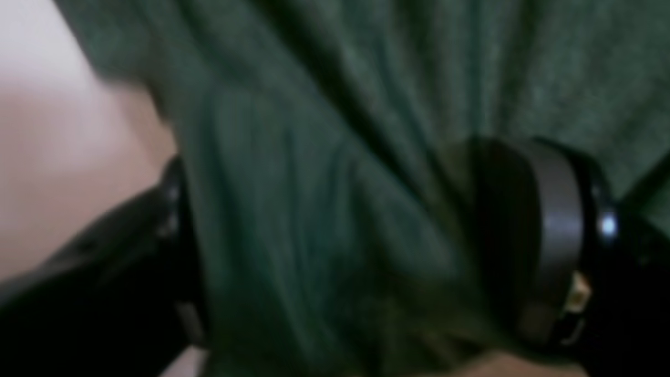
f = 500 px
what is distance of the spot at 39,182 to the camera
Report lengths in cm. Format: JSON
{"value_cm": 15.6}
In three-dimensional space, how far apart are the spot at 39,182 and the spot at 48,191, in cm? Format: JSON
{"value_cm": 0.4}
Find the distance between the spot at 133,150 and the spot at 57,160. Report lengths in cm. Format: JSON
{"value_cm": 2.5}
